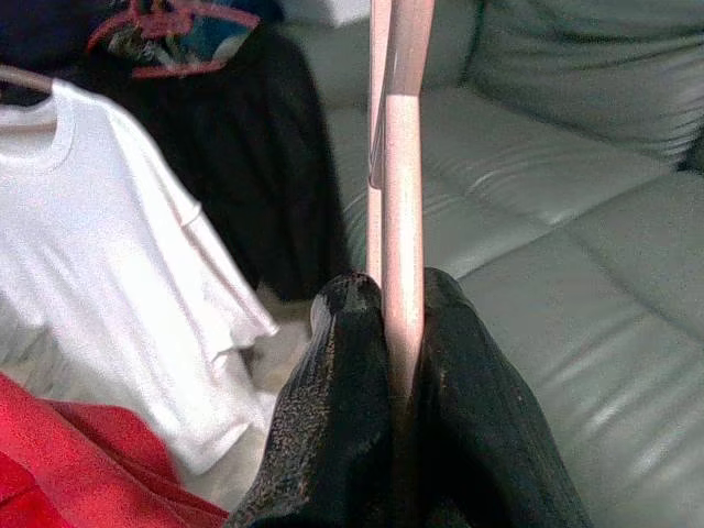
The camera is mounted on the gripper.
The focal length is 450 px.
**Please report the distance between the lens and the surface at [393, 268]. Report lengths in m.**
About 0.07 m.

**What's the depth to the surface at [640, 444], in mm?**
About 398 mm.

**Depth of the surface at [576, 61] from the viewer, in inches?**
About 33 in.

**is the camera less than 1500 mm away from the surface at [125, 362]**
Yes.

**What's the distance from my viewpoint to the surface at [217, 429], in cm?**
About 90 cm.

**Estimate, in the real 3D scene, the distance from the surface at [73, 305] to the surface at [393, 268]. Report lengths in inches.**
About 32 in.

